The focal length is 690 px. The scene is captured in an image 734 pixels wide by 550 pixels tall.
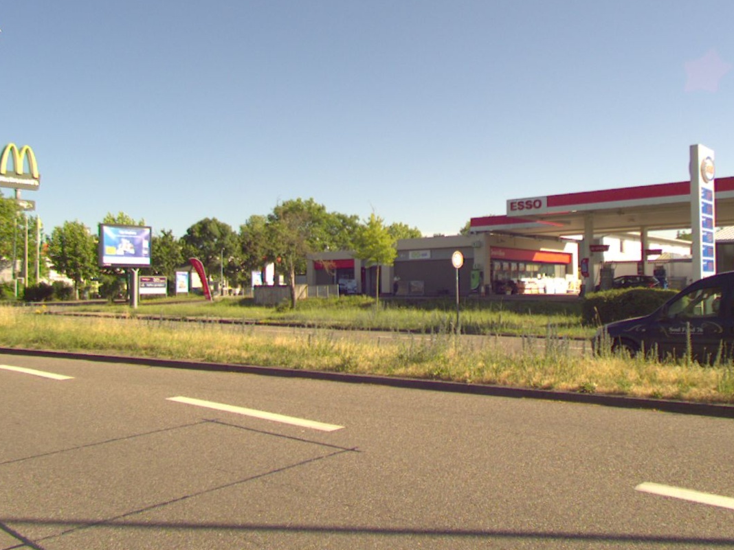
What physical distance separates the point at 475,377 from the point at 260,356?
4.18 m

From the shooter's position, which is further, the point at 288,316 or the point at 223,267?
the point at 223,267

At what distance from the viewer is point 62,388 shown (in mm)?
10096

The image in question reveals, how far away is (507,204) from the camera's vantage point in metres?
38.7

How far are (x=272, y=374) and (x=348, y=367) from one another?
4.28 ft

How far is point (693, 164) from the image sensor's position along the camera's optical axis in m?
24.0

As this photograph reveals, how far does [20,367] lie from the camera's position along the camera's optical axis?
13.0m

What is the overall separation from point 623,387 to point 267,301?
4051 centimetres

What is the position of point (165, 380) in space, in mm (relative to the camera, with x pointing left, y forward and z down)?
(3174, 10836, 1605)

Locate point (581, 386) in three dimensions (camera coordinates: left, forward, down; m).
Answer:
(-2.62, 8.39, 1.33)

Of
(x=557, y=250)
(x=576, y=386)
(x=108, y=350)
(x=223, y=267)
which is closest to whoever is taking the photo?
(x=576, y=386)

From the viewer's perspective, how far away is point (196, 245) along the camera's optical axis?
64559mm

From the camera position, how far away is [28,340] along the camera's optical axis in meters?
15.8

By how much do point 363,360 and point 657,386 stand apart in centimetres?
440

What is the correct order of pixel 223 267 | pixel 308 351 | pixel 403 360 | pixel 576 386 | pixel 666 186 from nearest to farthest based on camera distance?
1. pixel 576 386
2. pixel 403 360
3. pixel 308 351
4. pixel 666 186
5. pixel 223 267

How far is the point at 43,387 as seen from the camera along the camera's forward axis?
1016 centimetres

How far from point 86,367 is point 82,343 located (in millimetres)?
2256

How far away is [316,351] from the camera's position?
38.2 feet

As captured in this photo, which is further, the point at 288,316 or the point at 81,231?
the point at 81,231

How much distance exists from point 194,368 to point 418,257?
40615 millimetres

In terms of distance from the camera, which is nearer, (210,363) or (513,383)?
(513,383)

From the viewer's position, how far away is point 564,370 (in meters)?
9.02

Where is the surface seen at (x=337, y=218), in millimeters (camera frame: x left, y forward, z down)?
(3235, 77040, -6170)
